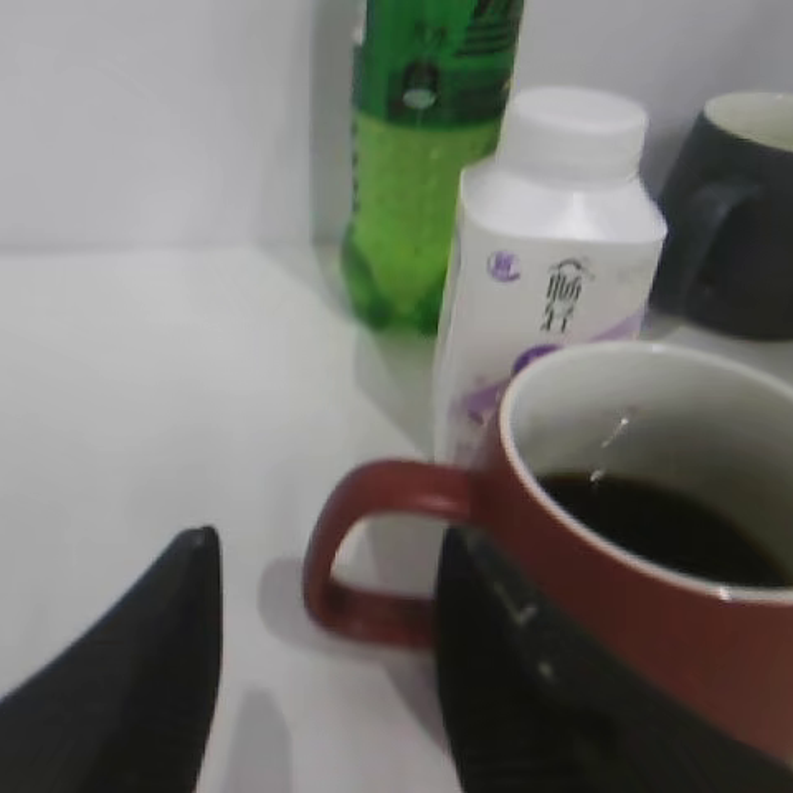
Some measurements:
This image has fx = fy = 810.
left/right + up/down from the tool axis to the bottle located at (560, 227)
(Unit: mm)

right: 66 mm; up: 32 mm

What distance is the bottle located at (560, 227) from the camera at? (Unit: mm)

about 225 mm

